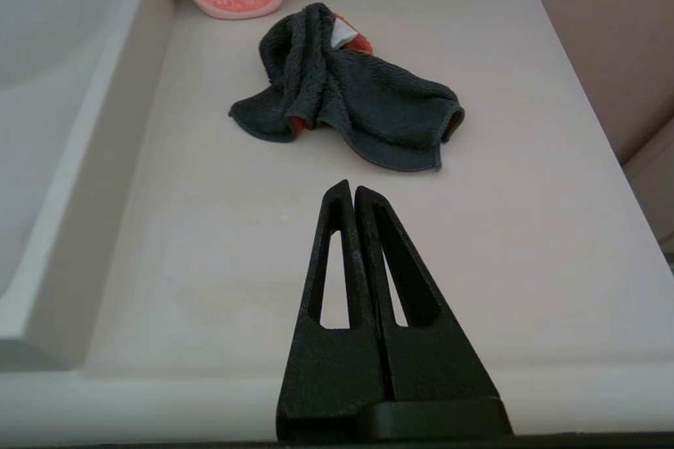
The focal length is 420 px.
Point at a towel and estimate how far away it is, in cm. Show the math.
Position in the image: (351, 91)
Opposite edges: (260, 57), (444, 143)
Size in the image = √((444 − 260)² + (143 − 57)²) = 203 px
Actual size ≈ 16.6 cm
Depth = focal length × actual size ÷ size in the image = 420 × 16.6 ÷ 203 = 34.3 cm
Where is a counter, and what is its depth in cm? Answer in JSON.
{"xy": [272, 253], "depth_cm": 28.8}
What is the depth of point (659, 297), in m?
0.27
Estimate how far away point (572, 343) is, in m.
0.25
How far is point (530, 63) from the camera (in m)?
0.38
